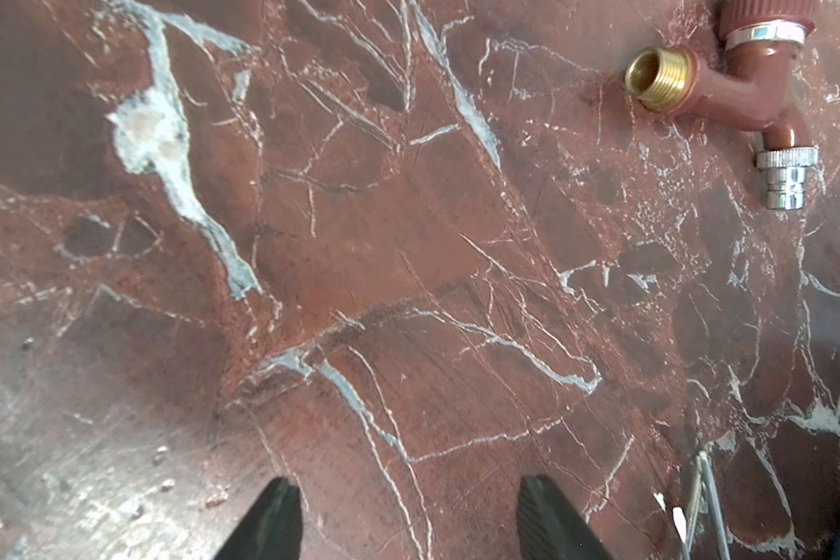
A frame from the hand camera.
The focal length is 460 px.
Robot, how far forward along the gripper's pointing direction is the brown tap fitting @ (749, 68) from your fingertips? 6.4 in.
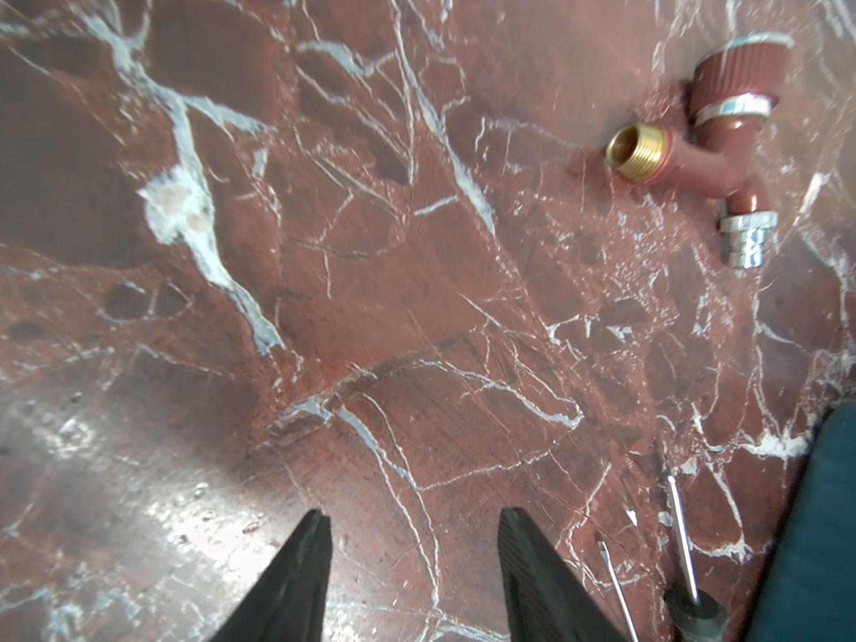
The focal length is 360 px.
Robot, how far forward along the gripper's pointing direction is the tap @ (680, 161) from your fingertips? 4.9 in.
